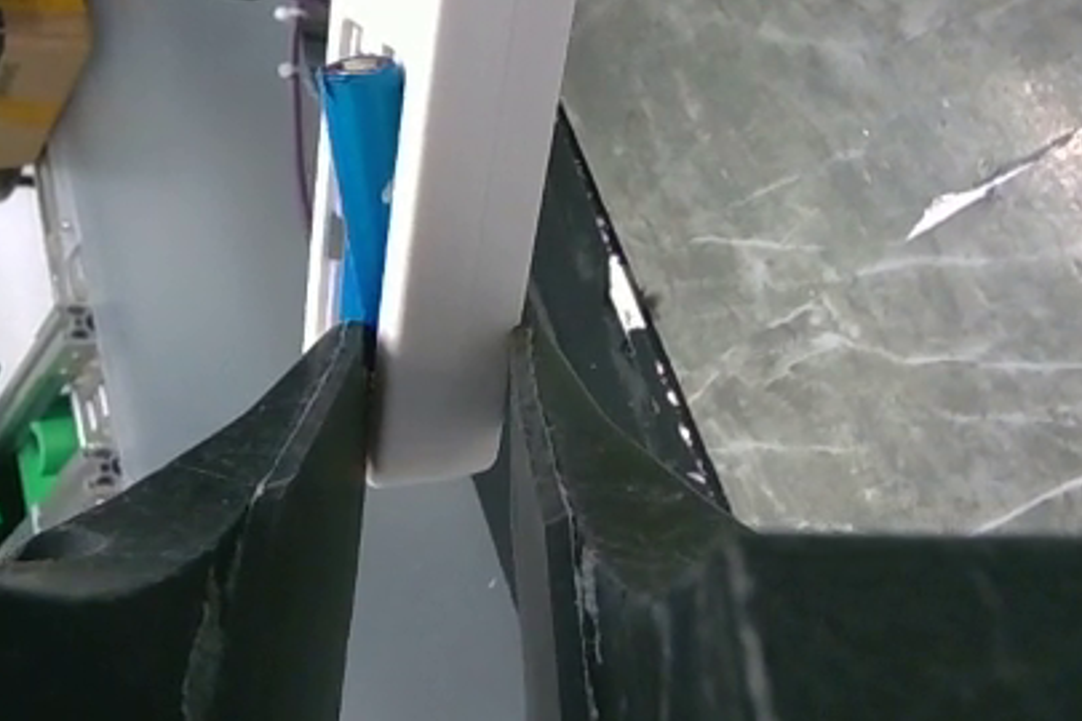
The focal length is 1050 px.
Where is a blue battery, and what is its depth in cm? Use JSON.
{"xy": [364, 84], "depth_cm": 12.7}
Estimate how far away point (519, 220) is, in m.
0.133
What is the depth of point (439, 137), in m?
0.125
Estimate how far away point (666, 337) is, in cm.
38.2
